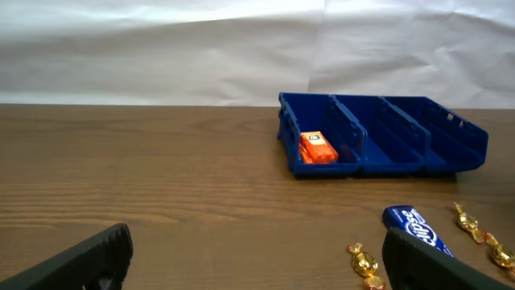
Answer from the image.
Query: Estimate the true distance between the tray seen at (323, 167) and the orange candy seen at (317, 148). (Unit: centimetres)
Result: The distance from the tray seen at (323, 167) to the orange candy seen at (317, 148) is 3.1 centimetres.
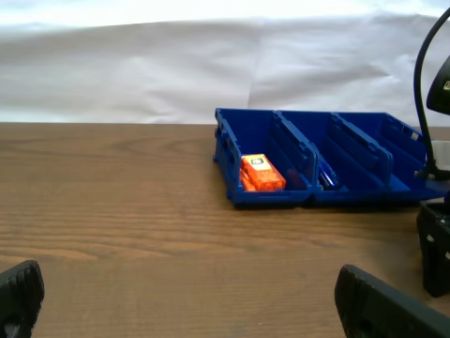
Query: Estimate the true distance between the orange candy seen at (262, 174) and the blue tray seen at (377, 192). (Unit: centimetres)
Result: The distance from the orange candy seen at (262, 174) to the blue tray seen at (377, 192) is 15.0 centimetres.
